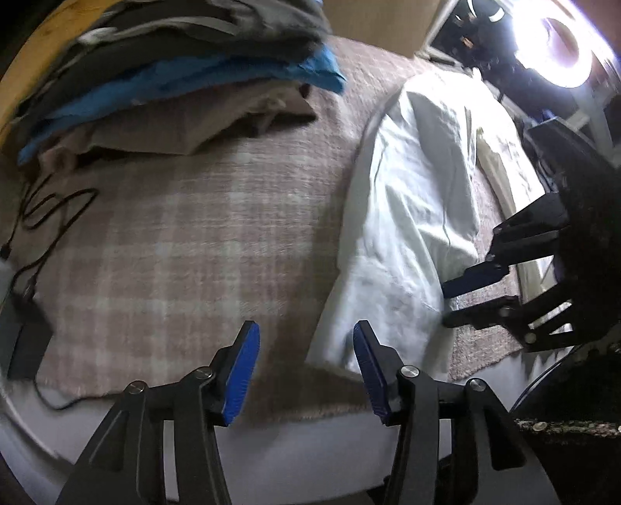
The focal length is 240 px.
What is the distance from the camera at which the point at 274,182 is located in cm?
18.7

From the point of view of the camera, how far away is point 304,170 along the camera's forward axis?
0.196 meters

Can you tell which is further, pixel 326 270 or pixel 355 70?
pixel 355 70

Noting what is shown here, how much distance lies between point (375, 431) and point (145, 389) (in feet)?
0.536

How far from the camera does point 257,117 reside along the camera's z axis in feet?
0.615

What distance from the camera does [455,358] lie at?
0.175 meters

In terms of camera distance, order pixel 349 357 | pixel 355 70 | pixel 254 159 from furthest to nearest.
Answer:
1. pixel 355 70
2. pixel 254 159
3. pixel 349 357

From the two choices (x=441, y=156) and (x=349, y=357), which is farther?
(x=441, y=156)

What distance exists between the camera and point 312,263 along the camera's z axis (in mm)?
174

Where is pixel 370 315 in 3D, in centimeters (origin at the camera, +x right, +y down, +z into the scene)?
(4.0, 3.4, 14.6)

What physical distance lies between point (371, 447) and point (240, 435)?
0.330 ft

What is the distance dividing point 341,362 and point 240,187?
14.8 centimetres

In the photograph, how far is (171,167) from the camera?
0.565ft

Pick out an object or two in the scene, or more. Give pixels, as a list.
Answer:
- glaring round white lamp (553, 43)

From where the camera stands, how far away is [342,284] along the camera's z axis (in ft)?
0.479

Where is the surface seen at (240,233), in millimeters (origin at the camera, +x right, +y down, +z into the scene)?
(-49, -21, 169)

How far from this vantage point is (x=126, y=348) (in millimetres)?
128

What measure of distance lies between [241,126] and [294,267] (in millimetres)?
148
